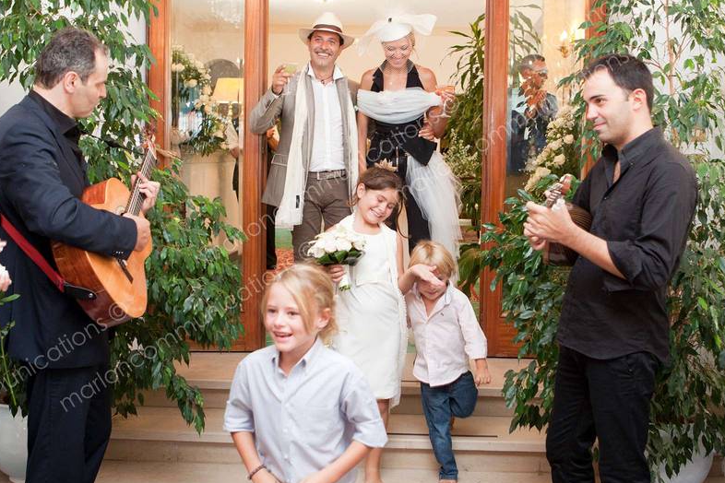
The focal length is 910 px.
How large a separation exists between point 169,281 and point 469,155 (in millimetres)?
3525

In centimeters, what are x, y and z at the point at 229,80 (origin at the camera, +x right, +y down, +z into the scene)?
(-79, -96, 538)

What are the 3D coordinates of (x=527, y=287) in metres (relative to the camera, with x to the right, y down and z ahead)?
(0.67, 0.18, 3.70)

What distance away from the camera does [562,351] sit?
300 centimetres

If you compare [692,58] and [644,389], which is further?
[692,58]

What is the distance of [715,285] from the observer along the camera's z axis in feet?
11.0

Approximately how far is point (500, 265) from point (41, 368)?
6.44ft

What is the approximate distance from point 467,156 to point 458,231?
190cm

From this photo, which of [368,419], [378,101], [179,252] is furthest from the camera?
[378,101]

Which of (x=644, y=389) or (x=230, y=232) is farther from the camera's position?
(x=230, y=232)

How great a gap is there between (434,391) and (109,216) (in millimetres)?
1860

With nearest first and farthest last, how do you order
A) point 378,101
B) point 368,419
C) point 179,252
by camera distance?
point 368,419
point 179,252
point 378,101

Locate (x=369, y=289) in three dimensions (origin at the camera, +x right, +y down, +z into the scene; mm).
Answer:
(30, 208, 3924)

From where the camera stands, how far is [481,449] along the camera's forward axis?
4.24 meters

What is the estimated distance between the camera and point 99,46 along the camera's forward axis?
9.43 ft

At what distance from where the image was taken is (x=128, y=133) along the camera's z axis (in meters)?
3.88

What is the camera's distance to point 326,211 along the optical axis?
4.98 m

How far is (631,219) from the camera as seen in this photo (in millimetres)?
2697

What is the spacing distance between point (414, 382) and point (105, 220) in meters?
2.45

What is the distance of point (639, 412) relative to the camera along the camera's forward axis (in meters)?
2.78

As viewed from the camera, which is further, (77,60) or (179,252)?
(179,252)

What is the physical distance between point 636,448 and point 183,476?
7.07ft

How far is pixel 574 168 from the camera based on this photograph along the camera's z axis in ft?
17.0
